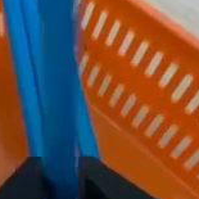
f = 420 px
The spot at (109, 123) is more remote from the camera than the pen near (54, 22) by 120 mm.
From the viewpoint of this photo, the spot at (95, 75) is 193 mm away.
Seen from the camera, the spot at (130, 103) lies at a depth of 189 mm.
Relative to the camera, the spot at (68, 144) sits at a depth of 85 mm.
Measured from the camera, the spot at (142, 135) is 191 mm away.
